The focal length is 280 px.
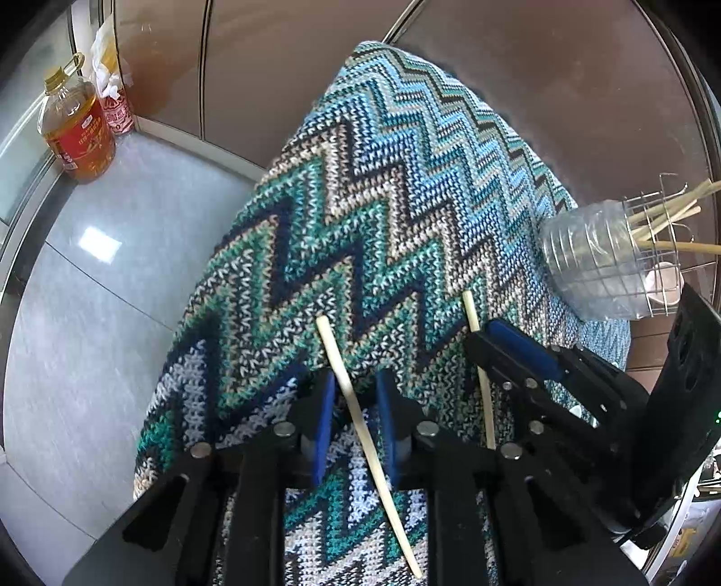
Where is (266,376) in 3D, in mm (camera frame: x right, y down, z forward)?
(-38, 30, 109)

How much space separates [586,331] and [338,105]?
336 millimetres

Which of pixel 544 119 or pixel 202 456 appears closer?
pixel 202 456

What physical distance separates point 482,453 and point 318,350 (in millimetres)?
79

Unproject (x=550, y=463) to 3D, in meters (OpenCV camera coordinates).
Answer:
(0.066, 0.055, 0.065)

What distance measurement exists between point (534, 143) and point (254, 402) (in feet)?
1.259

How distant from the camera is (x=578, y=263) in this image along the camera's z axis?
17.6 centimetres

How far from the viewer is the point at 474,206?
0.576 feet

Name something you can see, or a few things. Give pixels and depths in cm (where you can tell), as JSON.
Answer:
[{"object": "zigzag cloth", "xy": [406, 189], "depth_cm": 14.9}, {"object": "holder", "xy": [600, 266]}]

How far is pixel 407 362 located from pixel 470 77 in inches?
11.94

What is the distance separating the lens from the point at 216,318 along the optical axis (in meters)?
0.102

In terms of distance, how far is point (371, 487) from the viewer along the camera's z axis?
120 mm

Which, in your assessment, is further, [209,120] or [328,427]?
[209,120]

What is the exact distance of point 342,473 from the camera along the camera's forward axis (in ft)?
0.381

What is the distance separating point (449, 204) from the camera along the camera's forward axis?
164 mm

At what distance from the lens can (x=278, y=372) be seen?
111 millimetres

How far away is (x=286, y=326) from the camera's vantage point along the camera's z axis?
0.114 meters

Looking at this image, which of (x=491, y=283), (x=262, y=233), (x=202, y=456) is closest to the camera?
(x=202, y=456)
